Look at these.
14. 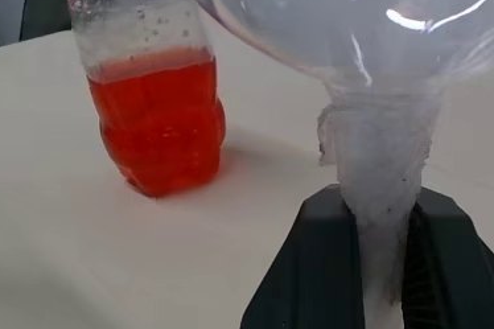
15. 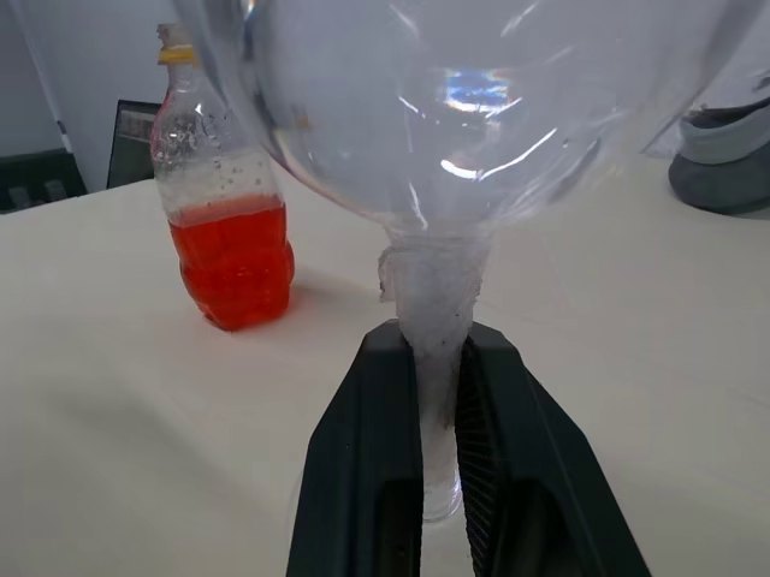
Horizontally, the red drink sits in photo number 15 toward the left.
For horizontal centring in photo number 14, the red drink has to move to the right.
